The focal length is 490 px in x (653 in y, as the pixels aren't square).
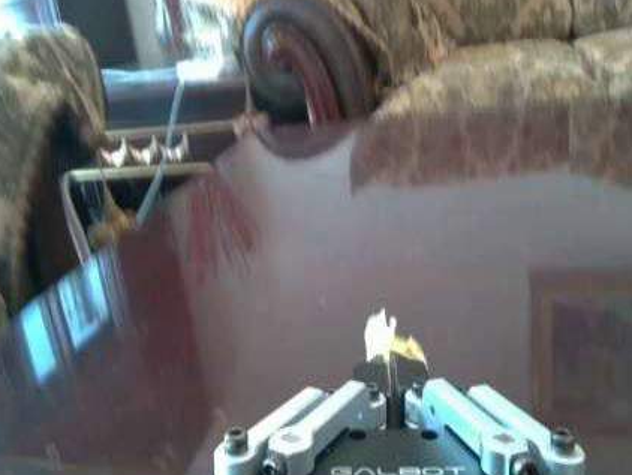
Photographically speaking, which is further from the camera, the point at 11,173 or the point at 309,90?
the point at 309,90

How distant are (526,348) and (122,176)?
5.020 feet

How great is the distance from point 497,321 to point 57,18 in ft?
7.09

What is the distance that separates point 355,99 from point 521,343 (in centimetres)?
96.3

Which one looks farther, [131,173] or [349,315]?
[131,173]

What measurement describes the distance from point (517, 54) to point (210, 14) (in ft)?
3.34

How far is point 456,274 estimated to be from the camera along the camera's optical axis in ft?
1.15

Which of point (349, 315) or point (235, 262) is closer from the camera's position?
point (349, 315)

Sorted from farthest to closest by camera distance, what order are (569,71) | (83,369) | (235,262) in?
1. (569,71)
2. (235,262)
3. (83,369)

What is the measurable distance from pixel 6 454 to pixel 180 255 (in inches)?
7.57

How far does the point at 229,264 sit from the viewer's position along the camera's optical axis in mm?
418

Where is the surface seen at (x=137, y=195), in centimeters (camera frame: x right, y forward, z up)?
(-56.6, 160.2, 10.2)

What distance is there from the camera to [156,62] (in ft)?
7.87

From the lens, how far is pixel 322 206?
0.50m

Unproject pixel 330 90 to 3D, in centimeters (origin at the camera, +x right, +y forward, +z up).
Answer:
(3.7, 118.9, 27.0)

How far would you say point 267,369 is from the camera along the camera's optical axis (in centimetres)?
29.6

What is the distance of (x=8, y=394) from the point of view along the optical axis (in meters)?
0.32

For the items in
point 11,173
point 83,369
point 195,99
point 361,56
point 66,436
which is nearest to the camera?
point 66,436

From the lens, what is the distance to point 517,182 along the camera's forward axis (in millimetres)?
477

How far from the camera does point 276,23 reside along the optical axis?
3.914 feet

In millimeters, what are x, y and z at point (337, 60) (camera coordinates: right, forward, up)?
(55, 1172, 322)

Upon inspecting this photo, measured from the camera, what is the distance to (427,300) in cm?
32.7

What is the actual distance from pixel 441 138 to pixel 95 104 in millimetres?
687
